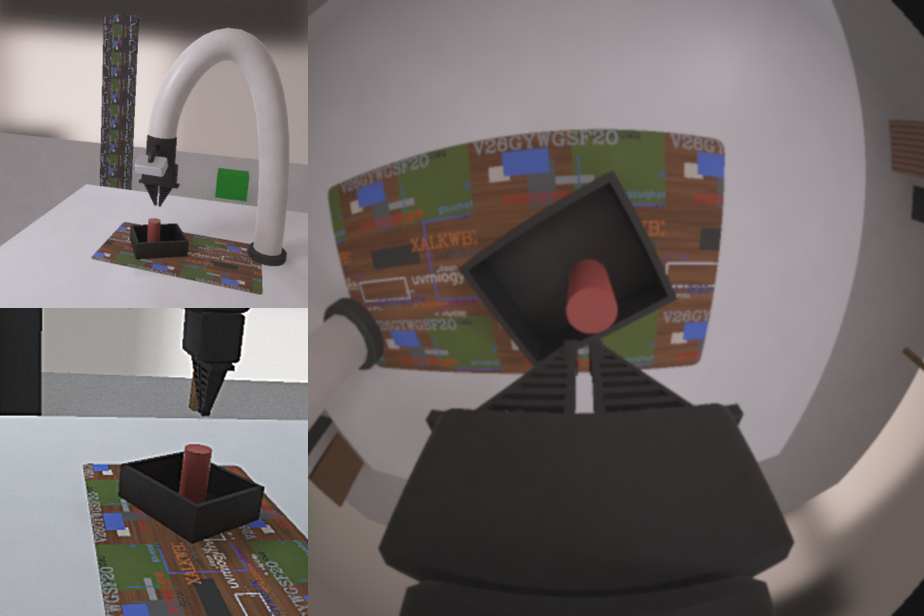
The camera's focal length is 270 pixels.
Query: Give the depth of the cylinder at (591, 298) relative to the camera. I need it in cm.
Result: Around 16.2cm
Query: Give the depth of point (452, 250) relative to the camera. I need it in cm.
Result: Around 19.8cm
Query: Give the depth of point (407, 299) relative to the camera. I need it in cm.
Result: Around 20.8cm
Query: Give the depth of point (381, 390) relative to the camera. I need it in cm.
Result: Around 25.2cm
Query: Give the depth of point (612, 317) relative to the camera. I need it in cm.
Result: Around 17.0cm
Query: Give the depth of the tray at (549, 256) relative to the camera. I need it in cm.
Result: Around 21.0cm
Query: Need depth of point (567, 182) from the camera. I need it in cm.
Result: Around 19.0cm
